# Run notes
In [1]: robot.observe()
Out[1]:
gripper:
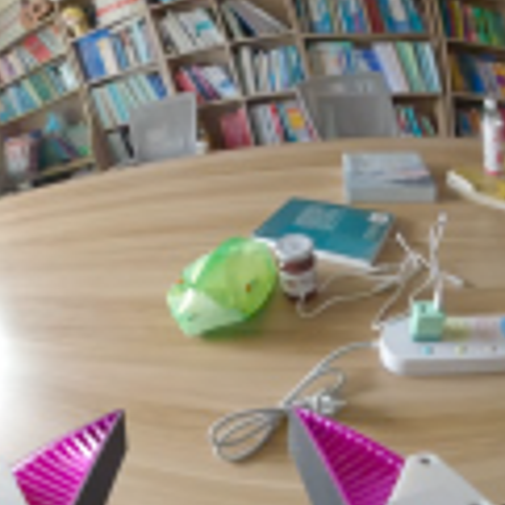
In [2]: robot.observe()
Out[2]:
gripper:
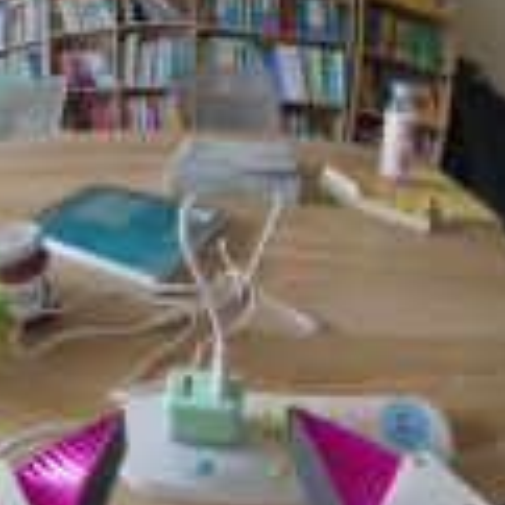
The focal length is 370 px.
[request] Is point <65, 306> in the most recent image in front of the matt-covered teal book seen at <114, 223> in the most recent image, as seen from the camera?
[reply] yes
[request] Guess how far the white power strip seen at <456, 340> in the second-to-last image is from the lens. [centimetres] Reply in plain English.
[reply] In camera coordinates, the white power strip seen at <456, 340> in the second-to-last image has a depth of 39.3 cm.
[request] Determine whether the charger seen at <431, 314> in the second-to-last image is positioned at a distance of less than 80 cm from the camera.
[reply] yes
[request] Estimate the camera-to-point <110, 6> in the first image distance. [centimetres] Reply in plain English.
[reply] From the lens, point <110, 6> in the first image is about 176.5 cm away.
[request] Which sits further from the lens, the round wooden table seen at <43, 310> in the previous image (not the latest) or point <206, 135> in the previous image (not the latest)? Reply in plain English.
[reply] Ranking point <206, 135> in the previous image (not the latest) and the round wooden table seen at <43, 310> in the previous image (not the latest) by depth, the farther comes out as point <206, 135> in the previous image (not the latest).
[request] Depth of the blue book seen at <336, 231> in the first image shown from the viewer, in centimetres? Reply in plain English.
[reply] Along the camera's viewing axis, the blue book seen at <336, 231> in the first image shown is 66.1 cm out.
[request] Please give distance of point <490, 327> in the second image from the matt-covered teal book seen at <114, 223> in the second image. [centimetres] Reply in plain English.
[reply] The segment joining point <490, 327> in the second image and the matt-covered teal book seen at <114, 223> in the second image has a length of 48.1 cm.
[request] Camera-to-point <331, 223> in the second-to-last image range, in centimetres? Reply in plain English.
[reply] Point <331, 223> in the second-to-last image lies at roughly 68.8 cm from the camera.
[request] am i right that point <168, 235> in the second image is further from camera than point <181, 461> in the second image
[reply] yes
